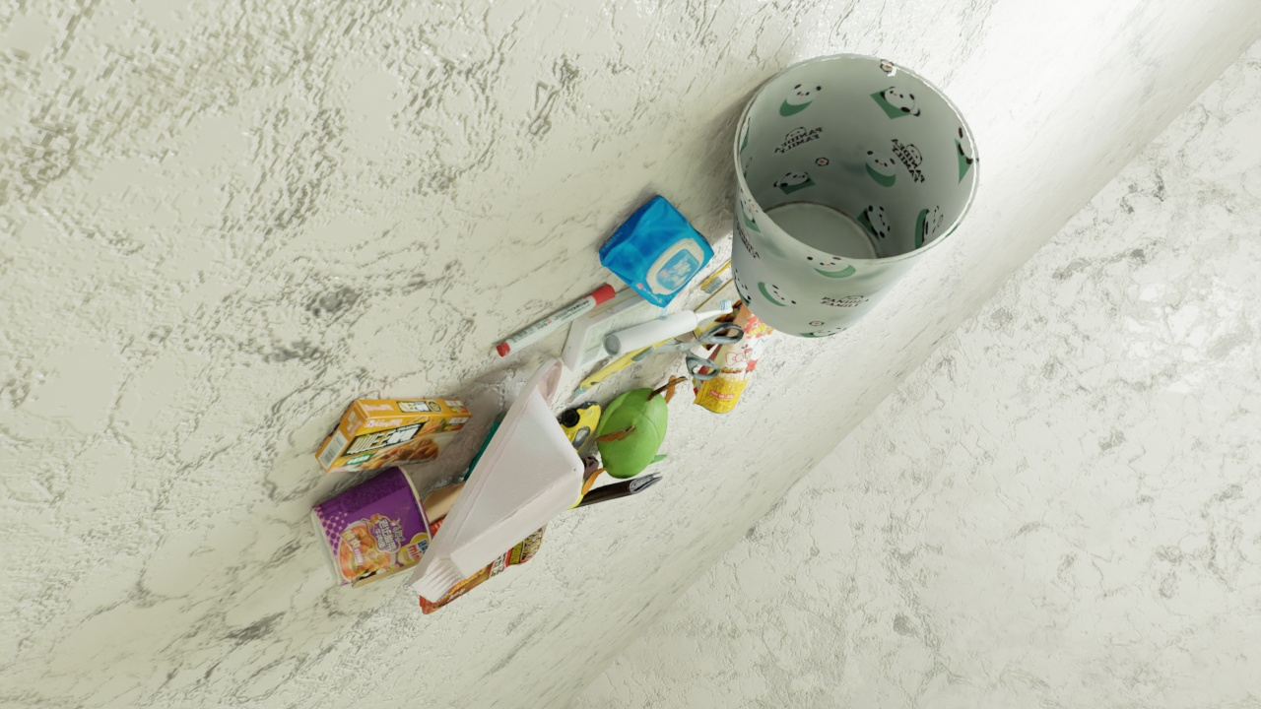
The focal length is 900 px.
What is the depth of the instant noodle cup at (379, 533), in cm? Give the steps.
Edges: (325, 550), (423, 508)
Actual size across the view ≈ 11.0 cm
Size in pixels = √((423 - 325)² + (550 - 508)²) = 107 px
Distance from the camera = focal length × actual size / size in pixels = 900 × 11.0 / 107 = 92.5 cm
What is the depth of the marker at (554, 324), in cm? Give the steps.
Edges: (496, 354), (613, 287)
Actual size across the view ≈ 14.1 cm
Size in pixels = √((613 - 496)² + (354 - 287)²) = 135 px
Distance from the camera = focal length × actual size / size in pixels = 900 × 14.1 / 135 = 94.0 cm
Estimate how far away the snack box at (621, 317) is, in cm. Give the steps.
Edges: (571, 372), (672, 310)
Actual size across the view ≈ 13.6 cm
Size in pixels = √((672 - 571)² + (372 - 310)²) = 119 px
Distance from the camera = focal length × actual size / size in pixels = 900 × 13.6 / 119 = 102.9 cm
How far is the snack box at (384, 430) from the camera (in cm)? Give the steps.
Edges: (326, 437), (461, 429)
Actual size across the view ≈ 13.3 cm
Size in pixels = √((461 - 326)² + (437 - 429)²) = 135 px
Distance from the camera = focal length × actual size / size in pixels = 900 × 13.3 / 135 = 88.7 cm
